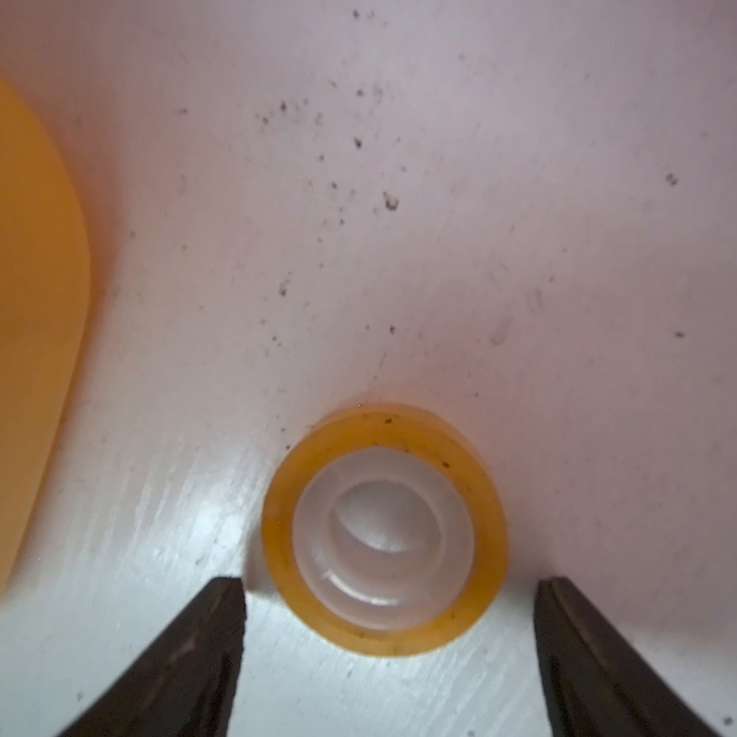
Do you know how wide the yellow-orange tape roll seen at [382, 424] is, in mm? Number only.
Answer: 54
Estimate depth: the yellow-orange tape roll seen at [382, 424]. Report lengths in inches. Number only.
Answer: 3.4
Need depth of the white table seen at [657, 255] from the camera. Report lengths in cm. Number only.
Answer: 8.2
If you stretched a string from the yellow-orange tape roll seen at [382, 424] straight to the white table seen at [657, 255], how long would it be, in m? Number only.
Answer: 0.064
